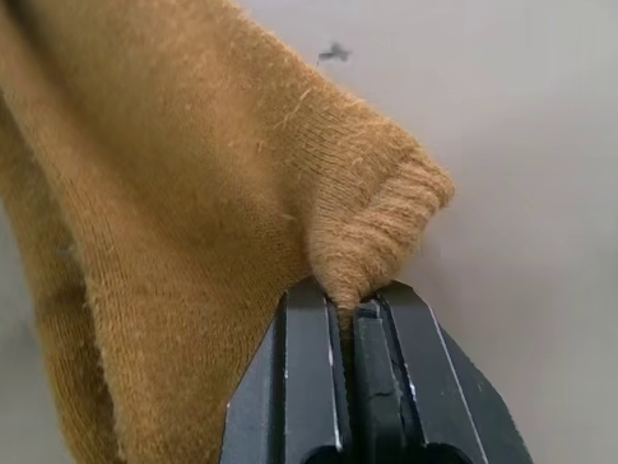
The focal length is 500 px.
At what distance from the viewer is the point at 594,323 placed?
11.7 centimetres

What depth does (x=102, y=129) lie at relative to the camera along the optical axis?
121 millimetres

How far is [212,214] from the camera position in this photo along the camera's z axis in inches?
4.21

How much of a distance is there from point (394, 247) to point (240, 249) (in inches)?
1.26

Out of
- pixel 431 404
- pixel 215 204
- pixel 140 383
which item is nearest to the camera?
pixel 431 404

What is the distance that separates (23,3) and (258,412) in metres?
0.135

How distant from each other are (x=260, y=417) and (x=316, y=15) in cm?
13.9

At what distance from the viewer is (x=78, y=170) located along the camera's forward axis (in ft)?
0.362

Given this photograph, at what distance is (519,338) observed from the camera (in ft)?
0.371

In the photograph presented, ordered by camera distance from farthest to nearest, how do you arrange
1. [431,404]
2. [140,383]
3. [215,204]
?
[215,204]
[140,383]
[431,404]

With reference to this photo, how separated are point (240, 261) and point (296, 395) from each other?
4.4 cm

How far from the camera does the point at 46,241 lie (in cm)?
10.7

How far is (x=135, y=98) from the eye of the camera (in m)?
0.119

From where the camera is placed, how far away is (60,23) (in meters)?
0.131

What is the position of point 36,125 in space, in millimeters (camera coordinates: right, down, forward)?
(-64, -25, 115)

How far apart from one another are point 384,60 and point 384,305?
9.9 cm

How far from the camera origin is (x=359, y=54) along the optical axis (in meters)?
0.156

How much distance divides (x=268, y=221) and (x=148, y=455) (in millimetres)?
49

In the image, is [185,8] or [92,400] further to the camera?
[185,8]

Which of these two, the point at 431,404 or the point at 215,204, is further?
the point at 215,204

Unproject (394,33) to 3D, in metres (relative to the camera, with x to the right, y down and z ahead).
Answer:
(0.027, -0.063, 0.161)

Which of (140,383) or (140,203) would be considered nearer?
(140,383)

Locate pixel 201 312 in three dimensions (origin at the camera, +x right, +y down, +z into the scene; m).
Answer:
(-0.021, 0.016, 0.096)
